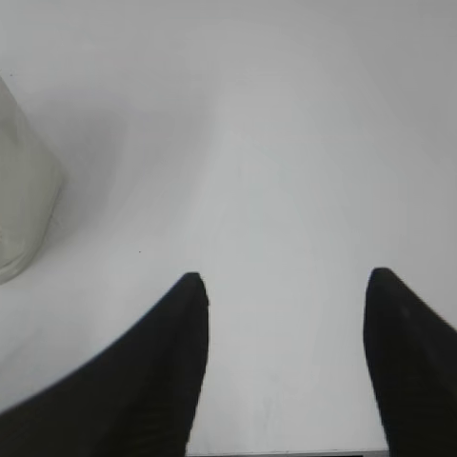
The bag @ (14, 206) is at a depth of 358 mm.
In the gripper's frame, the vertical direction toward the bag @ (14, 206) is down.
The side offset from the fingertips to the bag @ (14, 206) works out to 204 mm left.
